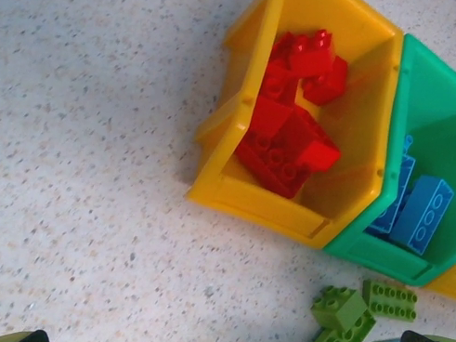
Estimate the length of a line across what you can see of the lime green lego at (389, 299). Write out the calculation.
Physical span ~ 2.9 cm
Edge pixels: (386, 316), (392, 286)
Span in pixels = sqrt((392 - 386)**2 + (316 - 286)**2) = 31 px
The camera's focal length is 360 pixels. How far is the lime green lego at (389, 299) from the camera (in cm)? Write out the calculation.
Distance = focal length * physical span / span in pixels = 360 * 2.9 / 31 = 33.7 cm
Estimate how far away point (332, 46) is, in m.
0.281
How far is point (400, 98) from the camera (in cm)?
27.1
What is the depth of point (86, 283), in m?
0.237
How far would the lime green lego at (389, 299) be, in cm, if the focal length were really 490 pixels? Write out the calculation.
Distance = focal length * physical span / span in pixels = 490 * 2.9 / 31 = 45.8 cm
